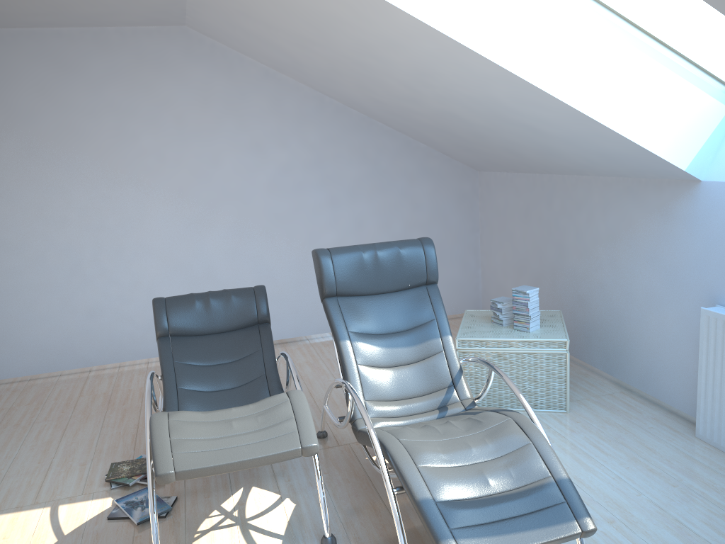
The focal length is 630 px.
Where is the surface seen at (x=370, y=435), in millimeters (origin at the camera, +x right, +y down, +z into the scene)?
(36, 721, 2761)

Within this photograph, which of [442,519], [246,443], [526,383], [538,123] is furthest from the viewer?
[526,383]

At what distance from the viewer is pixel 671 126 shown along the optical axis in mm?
3517

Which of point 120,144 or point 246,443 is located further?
point 120,144

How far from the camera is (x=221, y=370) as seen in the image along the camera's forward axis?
3816 mm

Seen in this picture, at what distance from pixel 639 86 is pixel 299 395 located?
2.45 metres

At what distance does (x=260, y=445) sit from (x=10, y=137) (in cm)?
407

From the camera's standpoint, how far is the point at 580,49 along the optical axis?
3.28m

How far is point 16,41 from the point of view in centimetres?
507

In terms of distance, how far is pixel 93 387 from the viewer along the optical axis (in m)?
5.24

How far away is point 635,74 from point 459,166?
2.96 meters

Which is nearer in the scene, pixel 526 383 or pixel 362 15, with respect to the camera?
pixel 362 15

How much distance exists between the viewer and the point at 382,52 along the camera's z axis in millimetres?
3777

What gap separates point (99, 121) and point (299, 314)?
8.10 ft

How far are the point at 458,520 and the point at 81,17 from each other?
180 inches

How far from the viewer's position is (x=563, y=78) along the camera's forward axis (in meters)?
3.28

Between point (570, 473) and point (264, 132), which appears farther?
point (264, 132)

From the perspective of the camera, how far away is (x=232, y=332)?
4.06 m

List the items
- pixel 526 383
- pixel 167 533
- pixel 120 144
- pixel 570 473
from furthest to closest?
pixel 120 144 > pixel 526 383 > pixel 570 473 > pixel 167 533

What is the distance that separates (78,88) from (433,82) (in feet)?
10.3

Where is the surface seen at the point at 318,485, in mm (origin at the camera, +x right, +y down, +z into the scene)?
(-211, 1017, 2993)

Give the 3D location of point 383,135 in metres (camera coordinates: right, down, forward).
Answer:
(0.20, -1.31, 6.04)

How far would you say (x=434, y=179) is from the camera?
20.5 ft
